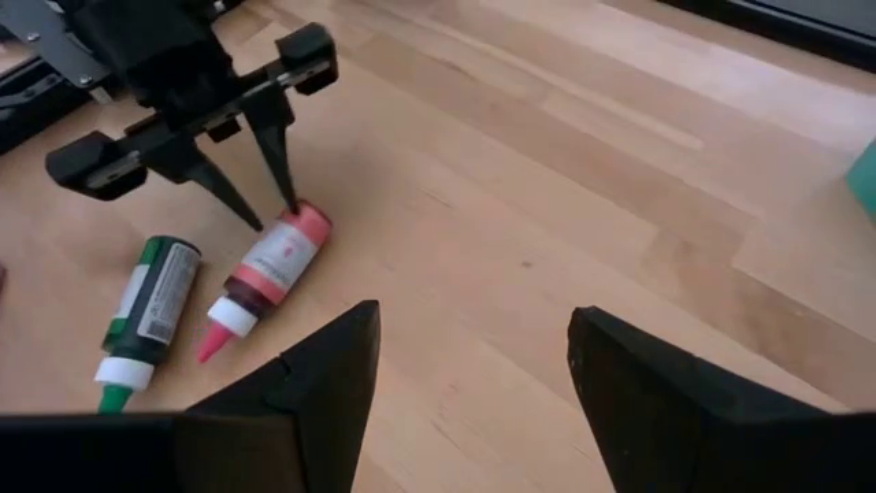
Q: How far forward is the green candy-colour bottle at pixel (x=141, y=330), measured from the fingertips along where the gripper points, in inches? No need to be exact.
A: 5 in.
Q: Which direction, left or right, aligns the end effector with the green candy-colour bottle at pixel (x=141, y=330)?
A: Left.
